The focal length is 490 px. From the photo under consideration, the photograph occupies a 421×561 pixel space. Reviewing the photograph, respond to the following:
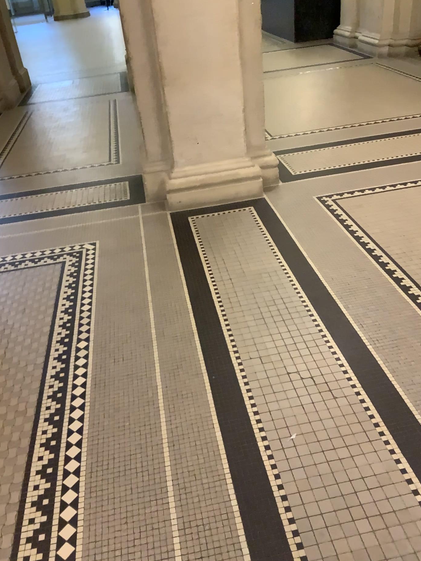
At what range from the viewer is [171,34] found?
9.94ft

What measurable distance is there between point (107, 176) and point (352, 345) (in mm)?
2839

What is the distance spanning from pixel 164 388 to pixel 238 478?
1.76 feet

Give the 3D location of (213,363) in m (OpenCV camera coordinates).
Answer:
(0.01, 0.37, 2.15)

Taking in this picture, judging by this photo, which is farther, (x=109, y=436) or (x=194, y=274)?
(x=194, y=274)

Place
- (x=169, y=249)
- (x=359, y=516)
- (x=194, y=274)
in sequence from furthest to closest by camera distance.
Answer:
(x=169, y=249) → (x=194, y=274) → (x=359, y=516)

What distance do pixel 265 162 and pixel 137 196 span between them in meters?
1.02

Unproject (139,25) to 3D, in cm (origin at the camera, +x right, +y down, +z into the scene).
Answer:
(-46, -167, 318)

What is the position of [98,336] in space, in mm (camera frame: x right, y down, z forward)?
(-549, 274, 2403)

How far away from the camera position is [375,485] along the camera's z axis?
159 cm

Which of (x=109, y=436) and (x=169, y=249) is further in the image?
(x=169, y=249)

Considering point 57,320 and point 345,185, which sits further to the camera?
point 345,185

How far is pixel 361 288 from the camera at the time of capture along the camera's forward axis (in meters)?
2.50

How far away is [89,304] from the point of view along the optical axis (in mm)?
2643

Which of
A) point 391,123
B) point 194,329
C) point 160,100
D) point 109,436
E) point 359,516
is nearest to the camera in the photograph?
point 359,516

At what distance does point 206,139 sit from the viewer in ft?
11.2

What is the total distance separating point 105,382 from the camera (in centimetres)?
214

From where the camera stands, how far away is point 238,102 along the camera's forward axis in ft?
10.9

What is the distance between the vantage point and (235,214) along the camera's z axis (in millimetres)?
3401

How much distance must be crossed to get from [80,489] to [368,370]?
3.95 feet

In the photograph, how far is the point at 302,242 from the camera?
9.74 feet

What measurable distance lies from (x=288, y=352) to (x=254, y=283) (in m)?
0.57

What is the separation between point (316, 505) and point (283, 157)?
317 centimetres
